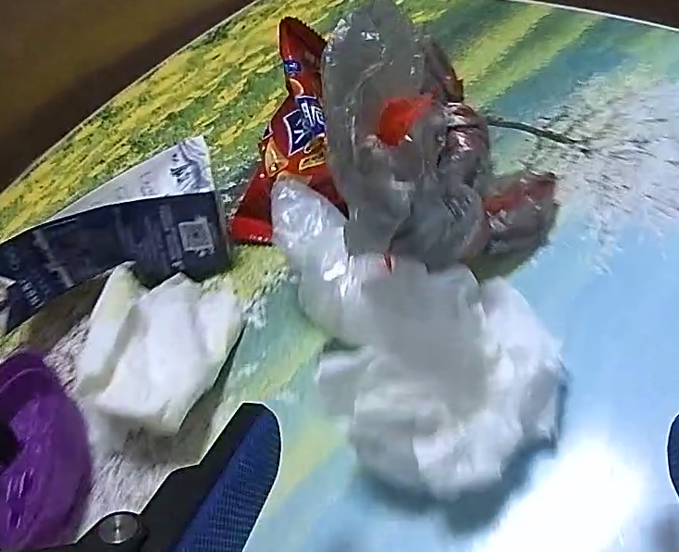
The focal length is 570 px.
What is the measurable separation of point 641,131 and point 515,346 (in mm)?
138

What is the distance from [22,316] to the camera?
24.1 centimetres

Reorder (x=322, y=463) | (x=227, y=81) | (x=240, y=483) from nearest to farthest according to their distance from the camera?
(x=240, y=483) < (x=322, y=463) < (x=227, y=81)

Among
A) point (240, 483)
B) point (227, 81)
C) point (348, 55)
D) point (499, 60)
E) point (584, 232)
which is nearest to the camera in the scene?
point (240, 483)

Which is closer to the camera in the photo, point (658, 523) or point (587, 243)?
point (658, 523)

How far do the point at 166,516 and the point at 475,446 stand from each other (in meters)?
0.081

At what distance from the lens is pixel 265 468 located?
0.352 feet

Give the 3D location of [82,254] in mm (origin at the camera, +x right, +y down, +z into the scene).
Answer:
(-118, -9, 242)

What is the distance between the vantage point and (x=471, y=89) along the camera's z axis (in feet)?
0.912

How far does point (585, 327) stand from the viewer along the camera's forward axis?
16.9 centimetres

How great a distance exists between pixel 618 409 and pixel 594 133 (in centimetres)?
13.3

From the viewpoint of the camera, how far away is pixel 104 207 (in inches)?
8.96

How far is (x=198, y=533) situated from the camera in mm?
79

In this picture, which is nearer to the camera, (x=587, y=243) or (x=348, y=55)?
(x=348, y=55)

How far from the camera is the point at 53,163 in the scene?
408 mm

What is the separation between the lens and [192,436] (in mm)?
194

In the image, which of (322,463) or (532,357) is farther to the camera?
(322,463)

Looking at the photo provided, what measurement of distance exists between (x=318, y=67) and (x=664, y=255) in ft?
0.501

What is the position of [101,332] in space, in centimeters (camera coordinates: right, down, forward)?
(-8.5, 2.0, 19.0)

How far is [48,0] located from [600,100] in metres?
0.458

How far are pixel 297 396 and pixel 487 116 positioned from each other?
15.8 cm

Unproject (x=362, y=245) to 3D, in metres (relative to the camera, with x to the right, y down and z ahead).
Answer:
(0.005, -0.007, 0.125)

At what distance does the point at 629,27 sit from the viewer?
27.6 cm
